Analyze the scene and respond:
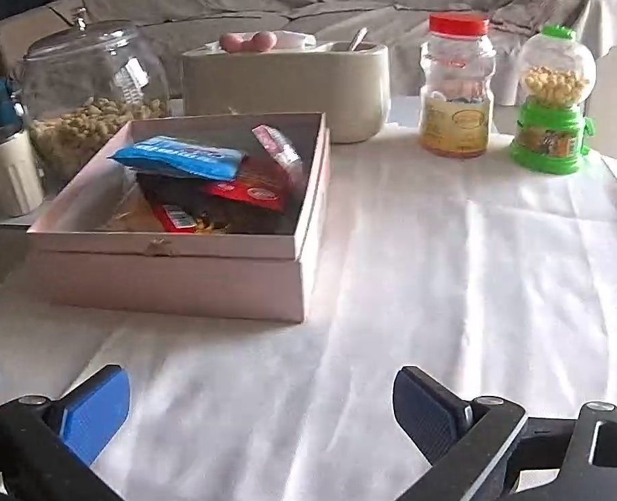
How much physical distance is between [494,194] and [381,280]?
169 millimetres

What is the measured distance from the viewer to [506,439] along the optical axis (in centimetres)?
8.0

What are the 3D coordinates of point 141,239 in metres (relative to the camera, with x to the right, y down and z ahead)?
(-0.106, -0.007, 0.309)

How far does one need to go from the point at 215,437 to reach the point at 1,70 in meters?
1.984

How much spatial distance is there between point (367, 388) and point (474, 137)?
0.328 m

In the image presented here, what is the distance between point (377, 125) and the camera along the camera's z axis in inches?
21.45

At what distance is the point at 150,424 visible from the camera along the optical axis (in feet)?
0.876

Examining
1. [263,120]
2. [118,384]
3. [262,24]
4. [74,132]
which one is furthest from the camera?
[262,24]

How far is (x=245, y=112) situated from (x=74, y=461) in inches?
20.20

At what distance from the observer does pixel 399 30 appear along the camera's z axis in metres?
1.538

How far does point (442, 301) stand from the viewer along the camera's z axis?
34.2 centimetres

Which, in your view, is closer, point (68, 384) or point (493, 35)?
point (68, 384)

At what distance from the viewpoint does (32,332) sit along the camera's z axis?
331 millimetres

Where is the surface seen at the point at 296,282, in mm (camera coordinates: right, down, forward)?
(-7, 20, 314)

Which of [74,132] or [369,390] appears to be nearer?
[369,390]

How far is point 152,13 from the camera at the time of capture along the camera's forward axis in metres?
2.076

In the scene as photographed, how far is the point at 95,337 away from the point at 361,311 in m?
0.185

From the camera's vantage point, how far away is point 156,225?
36.2 centimetres

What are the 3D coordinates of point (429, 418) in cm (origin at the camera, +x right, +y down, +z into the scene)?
(2.8, 3.8, 10.9)

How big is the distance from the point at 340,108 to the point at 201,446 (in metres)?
0.381

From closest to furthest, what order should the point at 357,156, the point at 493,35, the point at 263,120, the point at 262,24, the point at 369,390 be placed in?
the point at 369,390 → the point at 263,120 → the point at 357,156 → the point at 493,35 → the point at 262,24

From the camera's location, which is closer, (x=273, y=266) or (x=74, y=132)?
(x=273, y=266)

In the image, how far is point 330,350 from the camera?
311 millimetres
